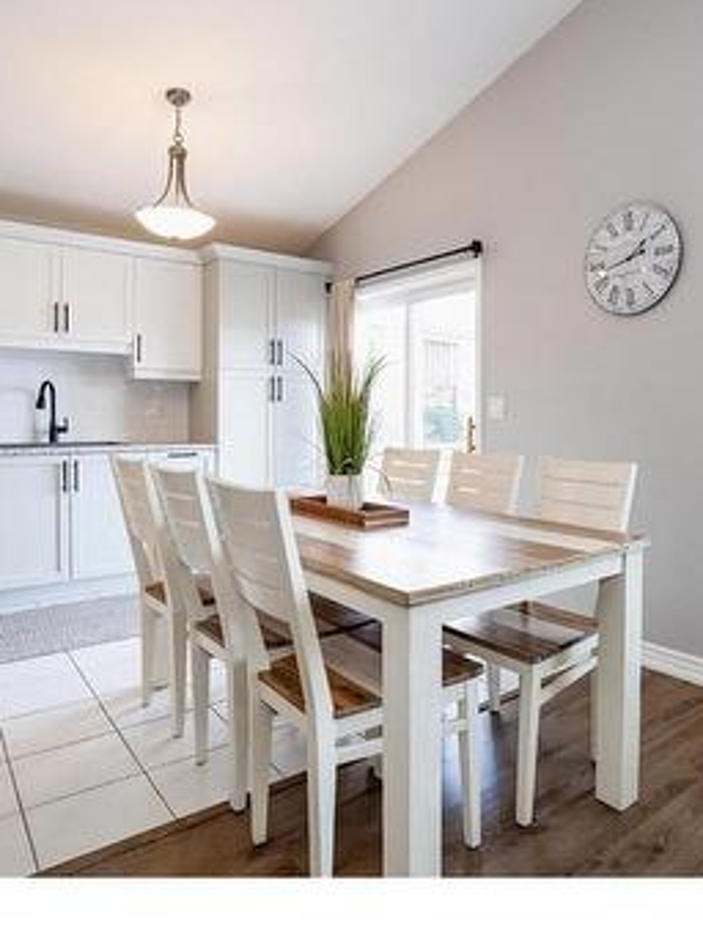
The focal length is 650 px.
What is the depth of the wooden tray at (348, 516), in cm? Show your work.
Edge pixels: (289, 505), (408, 521)
Actual size ≈ 40.3 cm
Apparent size = √((408 - 289)² + (521 - 505)²) = 120 px
Depth = focal length × actual size / apparent size = 650 × 40.3 / 120 = 218.3 cm
